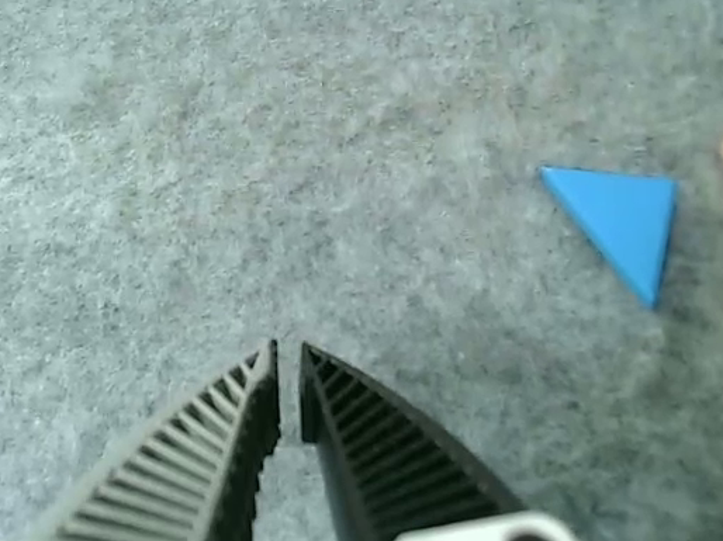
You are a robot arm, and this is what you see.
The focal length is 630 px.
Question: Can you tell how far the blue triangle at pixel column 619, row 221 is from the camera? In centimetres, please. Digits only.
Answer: 16.3

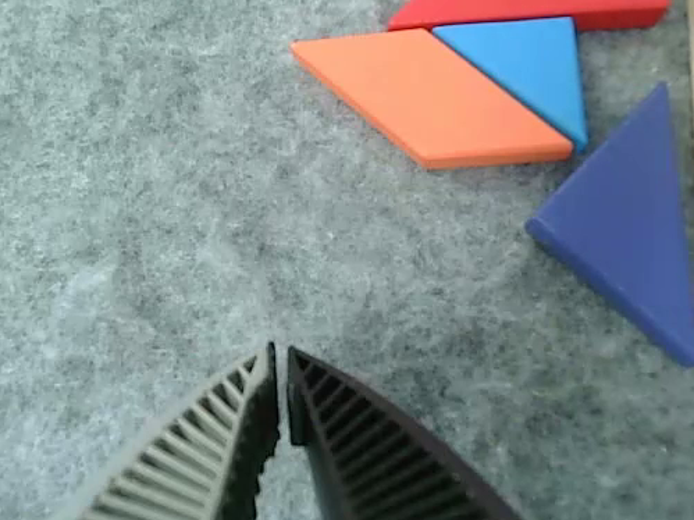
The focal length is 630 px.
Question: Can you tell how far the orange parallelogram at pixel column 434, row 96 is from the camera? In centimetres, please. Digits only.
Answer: 15.3

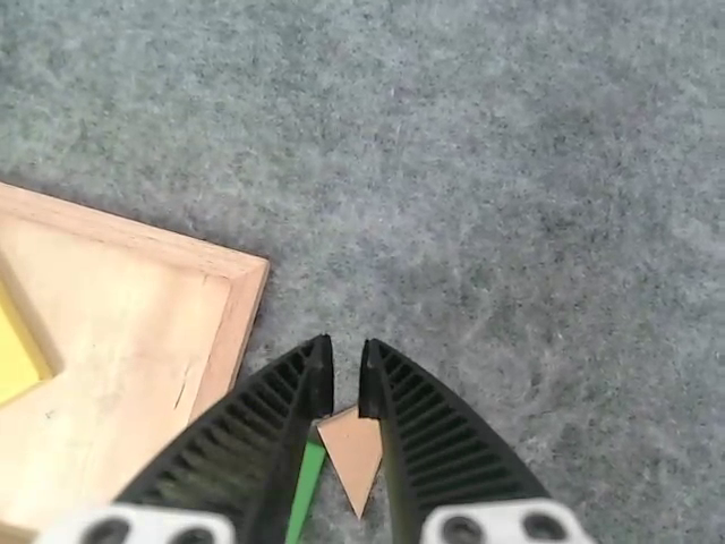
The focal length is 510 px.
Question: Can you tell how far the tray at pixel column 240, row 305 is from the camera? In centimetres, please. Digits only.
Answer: 18.2

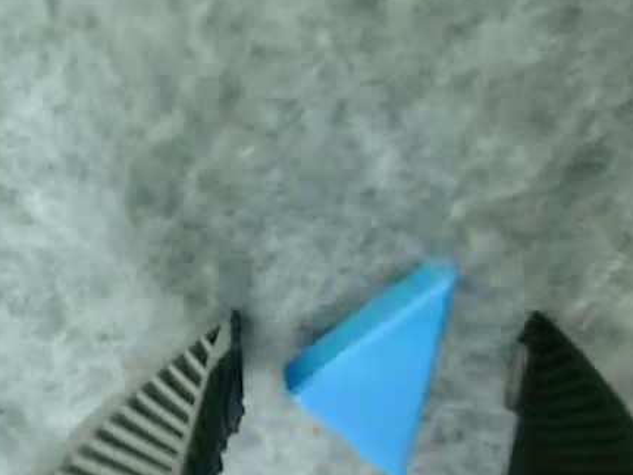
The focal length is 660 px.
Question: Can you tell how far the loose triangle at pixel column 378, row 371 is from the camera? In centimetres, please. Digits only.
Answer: 11.3

